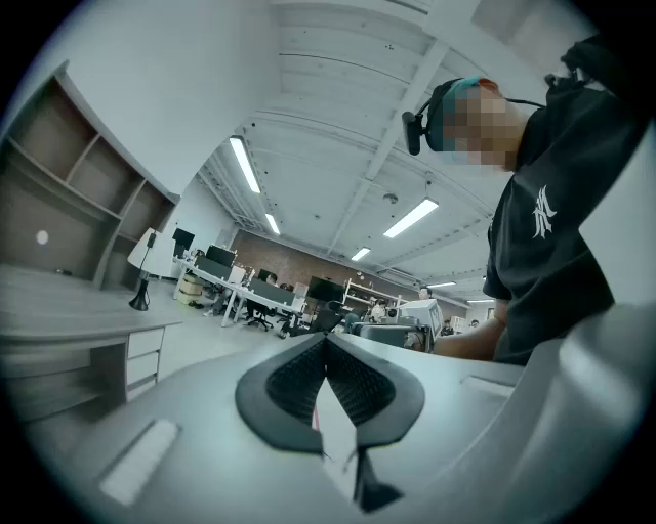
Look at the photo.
<question>Distance to the point at x=216, y=298 exceeds distance to the point at x=353, y=151 by how much? Tell me briefly.</question>
<answer>by 1.50 meters</answer>
<question>Roughly how far is the point at x=233, y=316 from the point at x=279, y=169 in the actual scene? Tell me briefly.</question>
<answer>That's roughly 3.22 meters.</answer>
<question>So how far away from us is the point at x=233, y=316 in this picture? Tell me briefly.</question>
<answer>Approximately 3.00 meters.</answer>
<question>Could you estimate how far the point at x=231, y=331 is from the camera? Tell me briefly.</question>
<answer>Maybe 2.32 meters.</answer>
<question>Who's farther from the camera here, the point at x=279, y=169 or the point at x=234, y=141? Tell me briefly.</question>
<answer>My answer is the point at x=279, y=169.</answer>
<question>How far off is the point at x=353, y=151 from the point at x=216, y=298? Tell me briefly.</question>
<answer>Just about 4.35 meters.</answer>
<question>How far away does the point at x=386, y=171 sit from the point where this was shot? Tell me briefly.</question>
<answer>About 2.04 meters from the camera.</answer>
<question>Find the real distance, not the image one, between the point at x=386, y=171 and the point at x=234, y=141. Tell me briefly.</question>
<answer>About 2.23 meters.</answer>
